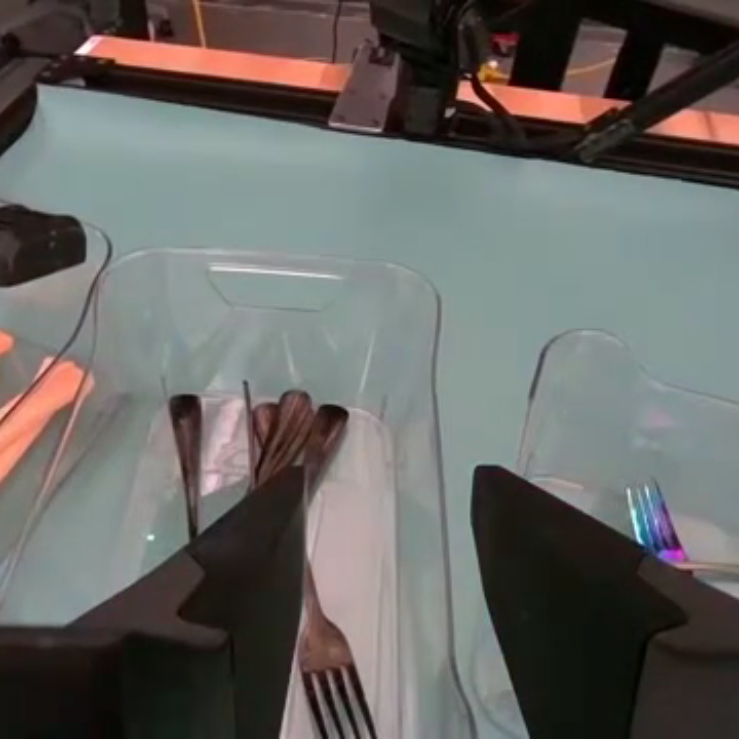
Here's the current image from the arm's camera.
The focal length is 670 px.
In image terms, is the dark forks at pixel (280, 444) left of the end effector?
Answer:
Yes.
How far forward must the end effector still travel before its fingertips draw level with the dark forks at pixel (280, 444)?
Answer:
~25.3 cm.
